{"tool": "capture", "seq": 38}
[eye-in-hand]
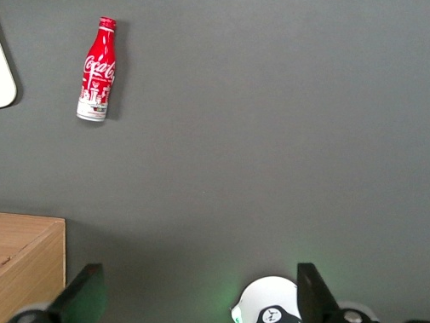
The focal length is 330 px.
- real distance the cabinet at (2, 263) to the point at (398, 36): 0.821 meters.
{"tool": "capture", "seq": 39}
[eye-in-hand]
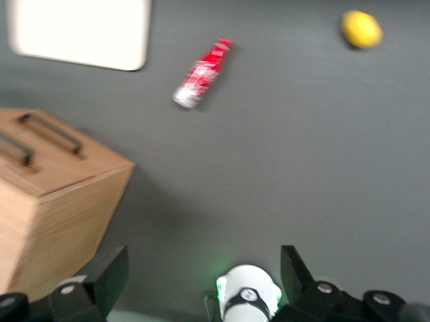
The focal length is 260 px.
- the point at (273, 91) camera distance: 0.657 meters.
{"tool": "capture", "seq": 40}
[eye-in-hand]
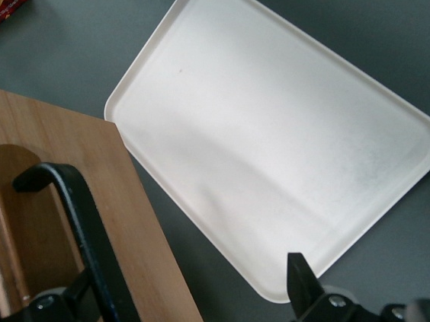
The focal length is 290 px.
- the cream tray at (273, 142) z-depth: 0.363 meters.
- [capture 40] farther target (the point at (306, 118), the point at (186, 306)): The point at (306, 118).
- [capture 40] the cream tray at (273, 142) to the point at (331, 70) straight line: 0.108 meters.
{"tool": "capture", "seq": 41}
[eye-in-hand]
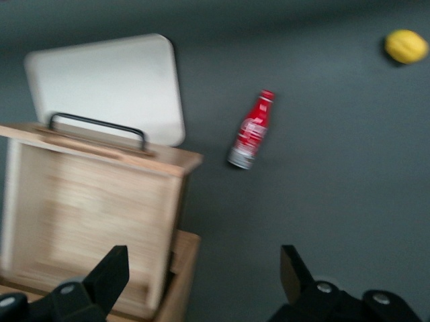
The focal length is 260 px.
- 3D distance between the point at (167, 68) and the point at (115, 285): 0.592 meters.
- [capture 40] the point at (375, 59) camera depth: 0.324 meters.
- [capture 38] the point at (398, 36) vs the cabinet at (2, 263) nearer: The cabinet at (2, 263).
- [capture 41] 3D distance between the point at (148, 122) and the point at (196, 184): 0.204 meters.
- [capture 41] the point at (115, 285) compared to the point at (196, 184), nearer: The point at (115, 285).
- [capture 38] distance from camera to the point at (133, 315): 0.777 meters.
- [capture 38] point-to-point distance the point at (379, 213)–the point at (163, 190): 0.479 meters.
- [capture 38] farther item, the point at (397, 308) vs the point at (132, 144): The point at (397, 308).
